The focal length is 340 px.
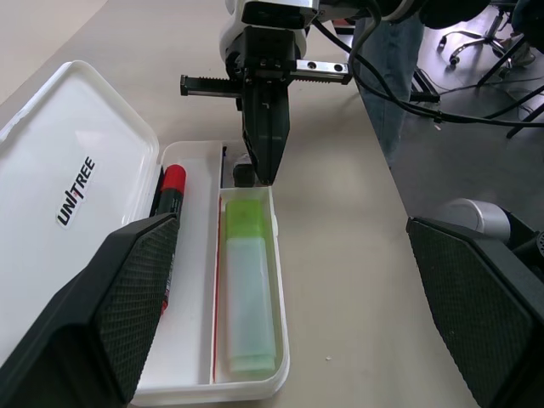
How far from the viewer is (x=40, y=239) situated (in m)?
0.153

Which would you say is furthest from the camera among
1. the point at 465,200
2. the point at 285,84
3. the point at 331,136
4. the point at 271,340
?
the point at 465,200

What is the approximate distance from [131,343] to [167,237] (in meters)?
0.031

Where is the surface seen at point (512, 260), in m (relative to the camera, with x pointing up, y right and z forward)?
(-0.011, 0.050, 0.069)

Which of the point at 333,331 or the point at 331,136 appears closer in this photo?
the point at 333,331

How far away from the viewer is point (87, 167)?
0.200 metres

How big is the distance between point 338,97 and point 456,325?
335 mm

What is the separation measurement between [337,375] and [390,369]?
0.028 metres

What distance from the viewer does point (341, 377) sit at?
0.173 meters

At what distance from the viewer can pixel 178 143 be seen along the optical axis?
281 millimetres

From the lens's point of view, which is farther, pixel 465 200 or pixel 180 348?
pixel 465 200

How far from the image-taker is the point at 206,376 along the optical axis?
0.169 metres

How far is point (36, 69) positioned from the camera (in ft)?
1.313

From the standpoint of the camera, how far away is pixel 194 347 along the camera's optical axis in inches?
7.07

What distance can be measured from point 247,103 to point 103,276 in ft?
0.555

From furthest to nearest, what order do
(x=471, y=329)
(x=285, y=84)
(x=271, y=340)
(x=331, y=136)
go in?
(x=331, y=136), (x=285, y=84), (x=271, y=340), (x=471, y=329)

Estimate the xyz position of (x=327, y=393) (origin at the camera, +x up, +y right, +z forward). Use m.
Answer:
(-0.094, 0.028, 0.166)

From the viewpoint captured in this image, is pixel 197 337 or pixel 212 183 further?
pixel 212 183

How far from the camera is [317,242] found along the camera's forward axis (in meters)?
0.234

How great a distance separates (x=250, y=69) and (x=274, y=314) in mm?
146

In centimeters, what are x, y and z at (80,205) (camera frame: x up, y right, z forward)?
(0.0, -10.4, 18.3)

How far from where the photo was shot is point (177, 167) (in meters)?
0.260

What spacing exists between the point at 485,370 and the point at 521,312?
17 mm
